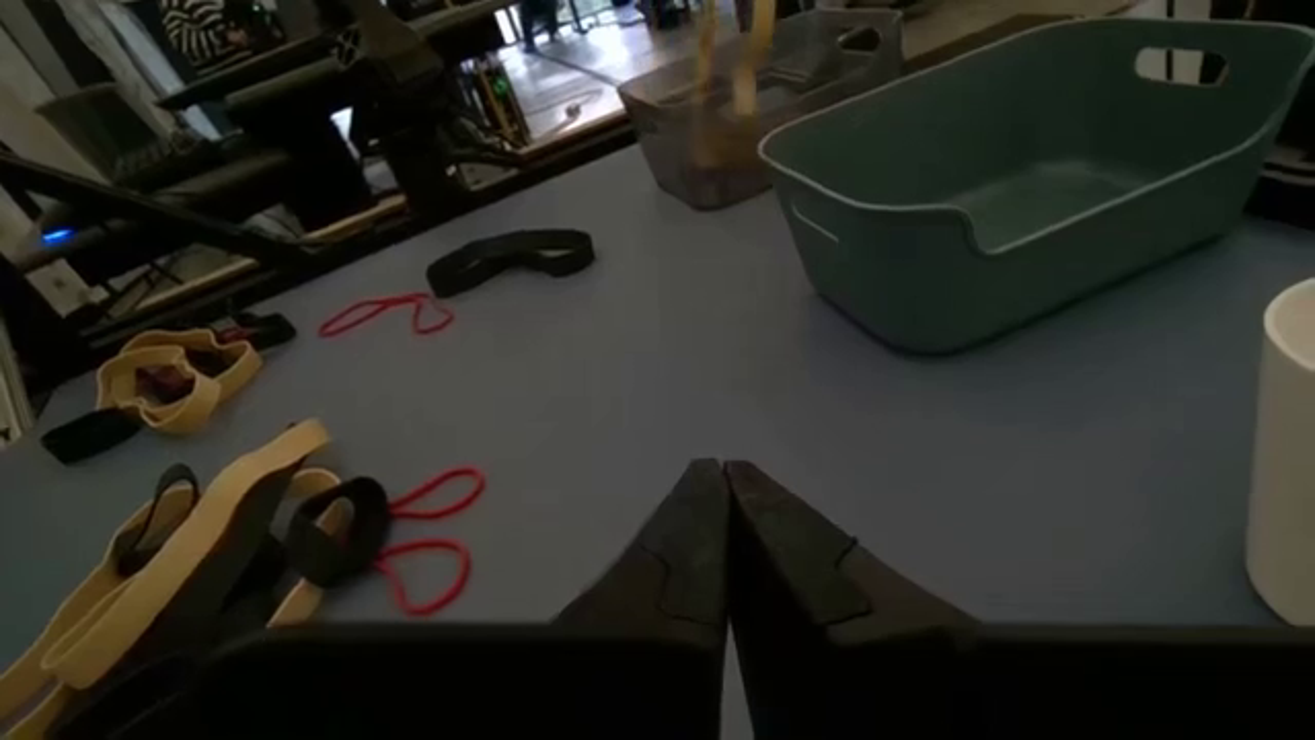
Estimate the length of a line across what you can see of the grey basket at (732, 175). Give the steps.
True span ≈ 21.5 cm
Opposite edges: (645, 157), (900, 53)
Apparent span = √((900 - 645)² + (157 - 53)²) = 275 px
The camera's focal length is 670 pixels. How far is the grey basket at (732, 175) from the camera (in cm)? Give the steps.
Distance from the camera = focal length · true span / apparent span = 670 · 21.5 / 275 = 52.4 cm
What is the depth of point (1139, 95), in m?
0.334
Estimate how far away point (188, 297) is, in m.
0.648
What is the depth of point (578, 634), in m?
0.035
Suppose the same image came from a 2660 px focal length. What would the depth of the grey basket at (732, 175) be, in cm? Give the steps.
Distance from the camera = focal length · true span / apparent span = 2660 · 21.5 / 275 = 208.0 cm
